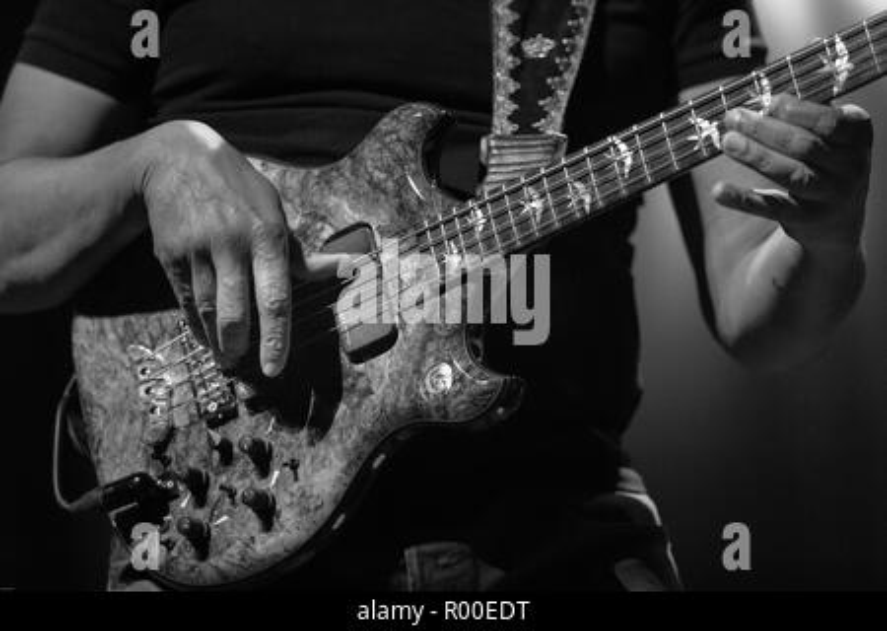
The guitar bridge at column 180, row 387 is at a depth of 1.19 m.
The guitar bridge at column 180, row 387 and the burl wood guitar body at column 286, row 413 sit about 0.09 m from each other.
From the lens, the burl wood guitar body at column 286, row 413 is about 1.15 m away.
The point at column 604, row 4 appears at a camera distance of 1.24 m.
